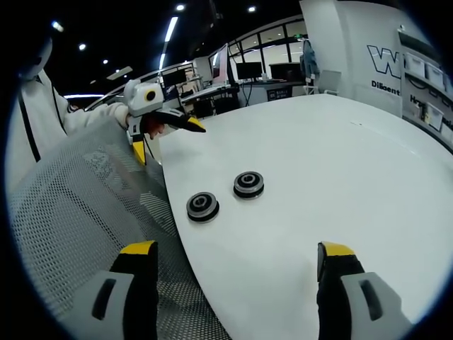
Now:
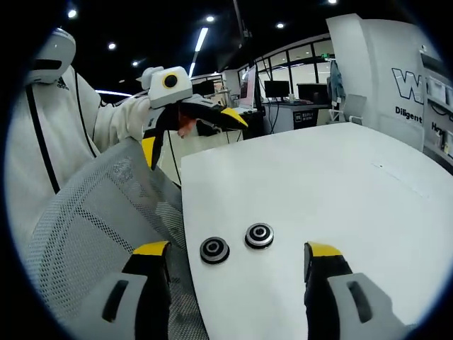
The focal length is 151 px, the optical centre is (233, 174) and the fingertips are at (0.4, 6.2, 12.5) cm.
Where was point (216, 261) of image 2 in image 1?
[205, 216]
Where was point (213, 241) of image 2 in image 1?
[200, 196]
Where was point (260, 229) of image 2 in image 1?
[248, 176]
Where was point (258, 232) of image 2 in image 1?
[247, 179]
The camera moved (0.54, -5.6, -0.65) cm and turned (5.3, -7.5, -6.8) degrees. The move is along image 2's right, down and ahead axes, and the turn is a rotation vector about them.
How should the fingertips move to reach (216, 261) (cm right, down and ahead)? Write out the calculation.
Match in image 1: (205, 216)
Lens distortion: too large to triangulate
Depth by eye ≈ 18.6 cm
Right of the camera ≈ -2.3 cm
Down from the camera ≈ 12.2 cm
From the fingertips = (right, down, depth) - fingertips = (-2.3, 12.2, 18.6) - (0.4, 6.2, 12.5) = (-2.7, 6.0, 6.1) cm
Between the fingers? no
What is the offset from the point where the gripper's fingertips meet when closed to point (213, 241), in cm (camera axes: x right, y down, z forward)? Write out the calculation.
Match in image 1: (200, 196)
Lens distortion: too large to triangulate
Depth by eye ≈ 20.8 cm
Right of the camera ≈ -3.0 cm
Down from the camera ≈ 10.1 cm
From the fingertips = (right, down, depth) - fingertips = (-3.0, 10.1, 20.8) - (0.4, 6.2, 12.5) = (-3.4, 3.9, 8.3) cm
Between the fingers? no
